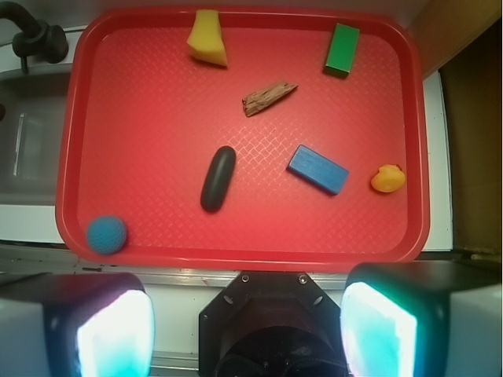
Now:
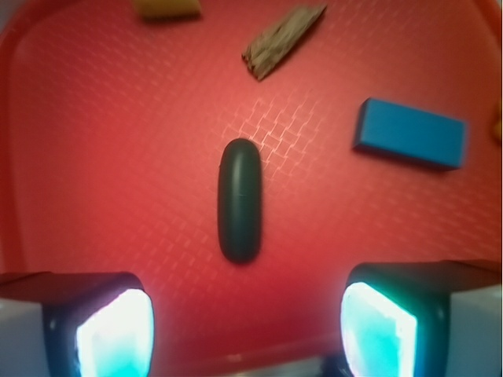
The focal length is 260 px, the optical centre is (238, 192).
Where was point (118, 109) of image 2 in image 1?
[163, 107]
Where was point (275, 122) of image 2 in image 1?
[249, 142]
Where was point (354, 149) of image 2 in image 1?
[286, 169]
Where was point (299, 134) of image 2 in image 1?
[259, 153]
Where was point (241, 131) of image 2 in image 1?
[229, 142]
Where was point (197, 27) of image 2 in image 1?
[222, 74]
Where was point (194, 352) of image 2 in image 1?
[168, 253]
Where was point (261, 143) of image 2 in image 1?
[238, 151]
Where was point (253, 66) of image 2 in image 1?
[246, 108]
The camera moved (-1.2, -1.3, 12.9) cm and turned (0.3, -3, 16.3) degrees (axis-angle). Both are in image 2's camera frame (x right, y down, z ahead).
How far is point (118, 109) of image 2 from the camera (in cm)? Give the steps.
In image 1: (163, 107)
Lens distortion: small
Without the rotation = (163, 107) rotated by (-0.3, 3, -16.3) degrees = (157, 132)
Shift in x = 157 - 118 = 39 px
Pixels from centre = 157 - 238 = -81 px
Depth = (focal length * move right - pixels from centre * move ahead) / shift = (260 * (-1.2) - (-81) * 12.9) / 39 = (-312 - (-1044.9)) / 39 = 732.9 / 39 = 18.8 cm
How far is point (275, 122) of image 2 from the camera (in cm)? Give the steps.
In image 1: (249, 142)
Lens distortion: small
Without the rotation = (249, 142) rotated by (-0.3, 3, -16.3) degrees = (248, 140)
Shift in x = 248 - 275 = -27 px
Pixels from centre = 248 - 238 = 10 px
Depth = (focal length * move right - pixels from centre * move ahead) / shift = (260 * (-1.2) - 10 * 12.9) / (-27) = (-312 - 129) / (-27) = -441 / (-27) = 16.3 cm
